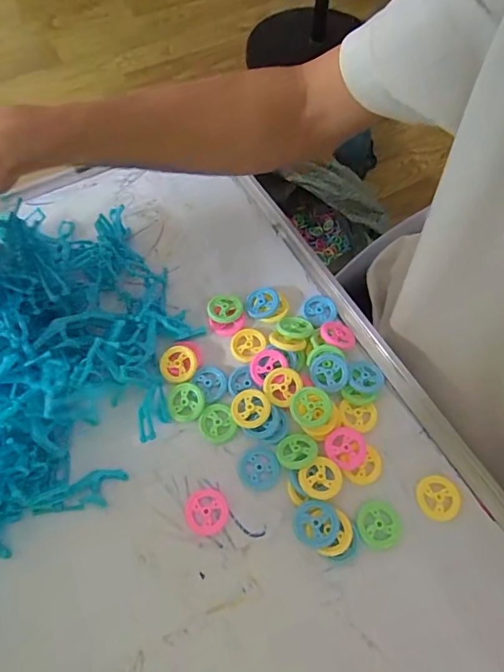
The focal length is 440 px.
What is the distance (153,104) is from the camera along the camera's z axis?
265mm

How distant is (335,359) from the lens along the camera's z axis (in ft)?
1.12

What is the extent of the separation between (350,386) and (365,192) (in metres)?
0.92

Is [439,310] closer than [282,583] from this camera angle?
No

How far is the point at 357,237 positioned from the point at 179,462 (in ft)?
2.61

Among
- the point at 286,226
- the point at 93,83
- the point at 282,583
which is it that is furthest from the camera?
the point at 93,83

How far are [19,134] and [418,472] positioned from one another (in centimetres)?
32.9

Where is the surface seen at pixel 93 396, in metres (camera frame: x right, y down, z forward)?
(-0.118, 0.045, 0.326)

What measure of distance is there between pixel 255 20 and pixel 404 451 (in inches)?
60.41

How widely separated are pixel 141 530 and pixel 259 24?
1.57 m

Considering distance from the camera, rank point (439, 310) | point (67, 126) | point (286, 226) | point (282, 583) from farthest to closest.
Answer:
point (286, 226) > point (439, 310) > point (282, 583) > point (67, 126)

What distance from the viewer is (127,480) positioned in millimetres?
314

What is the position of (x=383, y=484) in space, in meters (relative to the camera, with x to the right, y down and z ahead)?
(0.094, 0.106, 0.314)

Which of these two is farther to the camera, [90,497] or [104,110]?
[90,497]

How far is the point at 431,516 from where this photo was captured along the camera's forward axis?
0.30 metres

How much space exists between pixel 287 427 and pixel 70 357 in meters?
0.17

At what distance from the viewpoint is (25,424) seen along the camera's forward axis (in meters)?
0.30

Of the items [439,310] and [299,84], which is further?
[439,310]

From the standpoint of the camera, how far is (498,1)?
232 mm

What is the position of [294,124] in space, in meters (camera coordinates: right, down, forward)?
(0.030, -0.153, 0.317)

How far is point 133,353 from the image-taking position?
34.1 centimetres

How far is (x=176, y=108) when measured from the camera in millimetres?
272

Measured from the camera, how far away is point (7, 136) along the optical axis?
223 mm
